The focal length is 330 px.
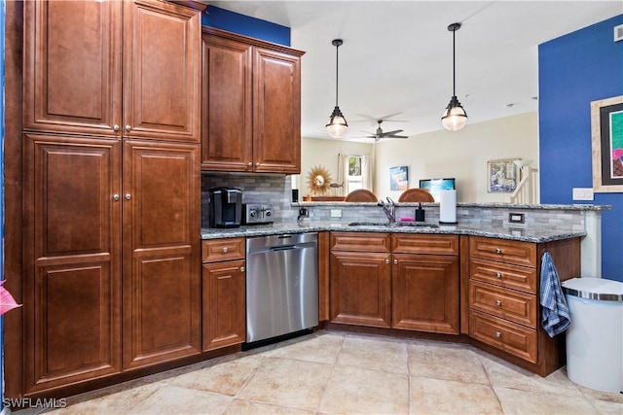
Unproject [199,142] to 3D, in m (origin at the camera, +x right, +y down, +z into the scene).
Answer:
(-0.74, -0.43, 2.20)

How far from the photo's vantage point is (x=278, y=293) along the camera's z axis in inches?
99.1

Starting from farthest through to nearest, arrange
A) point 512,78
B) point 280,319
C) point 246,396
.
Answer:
point 512,78
point 280,319
point 246,396

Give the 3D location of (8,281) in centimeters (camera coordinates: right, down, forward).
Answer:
(-153, 37, 168)

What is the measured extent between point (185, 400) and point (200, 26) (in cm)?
231

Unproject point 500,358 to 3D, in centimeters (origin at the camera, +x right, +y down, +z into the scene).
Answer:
(133, 106, 233)

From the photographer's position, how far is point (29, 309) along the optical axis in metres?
1.72

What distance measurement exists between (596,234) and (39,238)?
11.5 ft

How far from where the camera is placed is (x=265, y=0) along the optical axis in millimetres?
2662

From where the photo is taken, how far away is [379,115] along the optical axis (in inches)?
259

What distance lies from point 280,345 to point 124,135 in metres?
1.82

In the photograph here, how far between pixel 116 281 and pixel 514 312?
248 centimetres

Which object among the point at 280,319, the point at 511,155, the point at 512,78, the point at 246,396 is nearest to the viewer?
the point at 246,396

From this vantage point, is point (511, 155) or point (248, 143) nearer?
point (248, 143)

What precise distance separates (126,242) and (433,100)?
17.0 ft

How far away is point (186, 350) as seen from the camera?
216 cm

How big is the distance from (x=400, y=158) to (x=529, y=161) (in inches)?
133

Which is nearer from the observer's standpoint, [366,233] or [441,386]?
[441,386]

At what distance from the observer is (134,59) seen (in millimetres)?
1994

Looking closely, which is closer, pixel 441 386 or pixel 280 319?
pixel 441 386

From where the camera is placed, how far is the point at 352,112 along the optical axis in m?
6.39

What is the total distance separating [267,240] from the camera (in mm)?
2449

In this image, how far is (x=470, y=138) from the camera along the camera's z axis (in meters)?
7.26
